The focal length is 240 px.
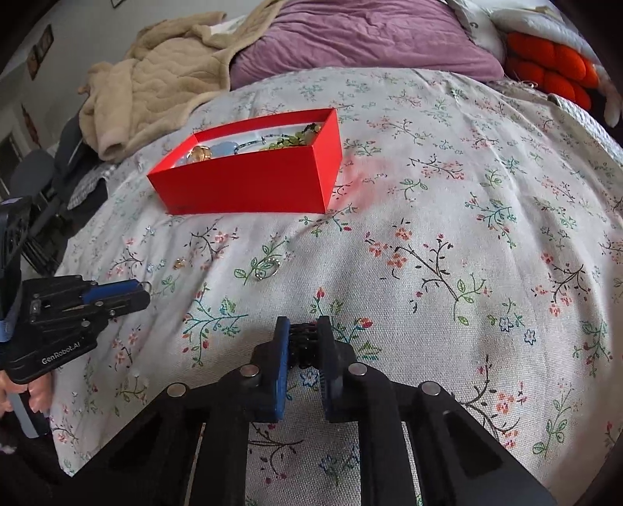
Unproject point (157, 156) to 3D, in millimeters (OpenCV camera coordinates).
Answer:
(-361, -262, 463)

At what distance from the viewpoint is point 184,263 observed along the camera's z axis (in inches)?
7.42

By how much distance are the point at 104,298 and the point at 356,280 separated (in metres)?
0.184

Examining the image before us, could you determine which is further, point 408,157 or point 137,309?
point 408,157

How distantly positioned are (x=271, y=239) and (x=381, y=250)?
8.4 cm

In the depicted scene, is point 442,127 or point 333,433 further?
point 442,127

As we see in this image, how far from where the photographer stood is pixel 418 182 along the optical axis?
0.184 metres

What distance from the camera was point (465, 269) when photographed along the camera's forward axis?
0.128m

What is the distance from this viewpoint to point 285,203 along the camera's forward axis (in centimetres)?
19.5

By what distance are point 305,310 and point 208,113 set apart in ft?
1.708

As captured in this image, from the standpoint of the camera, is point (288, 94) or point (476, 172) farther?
point (288, 94)

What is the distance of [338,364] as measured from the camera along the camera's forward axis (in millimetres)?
77

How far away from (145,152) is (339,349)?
0.667 metres

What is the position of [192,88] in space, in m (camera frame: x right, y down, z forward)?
(-0.350, -0.544, 0.535)

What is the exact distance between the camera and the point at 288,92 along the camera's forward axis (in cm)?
37.3

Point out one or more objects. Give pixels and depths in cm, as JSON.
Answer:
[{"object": "small black clip", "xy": [303, 345], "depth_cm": 10.2}]

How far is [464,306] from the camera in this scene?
0.114 m

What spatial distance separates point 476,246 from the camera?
134mm
